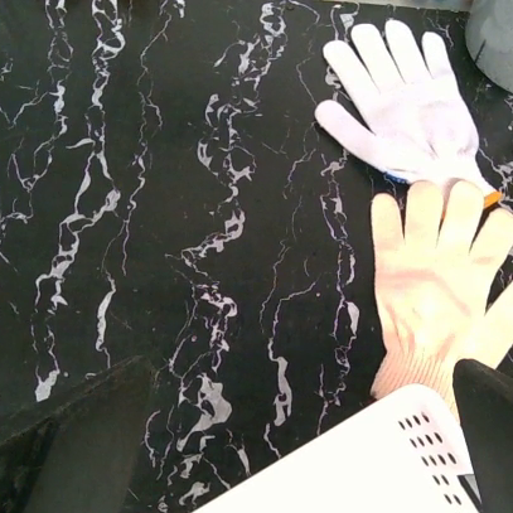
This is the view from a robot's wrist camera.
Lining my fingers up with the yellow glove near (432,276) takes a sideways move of 10.6 cm to the right.
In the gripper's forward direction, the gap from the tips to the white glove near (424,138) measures 32.9 cm.
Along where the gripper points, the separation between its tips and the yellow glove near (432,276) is 20.3 cm.
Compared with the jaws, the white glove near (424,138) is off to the right.
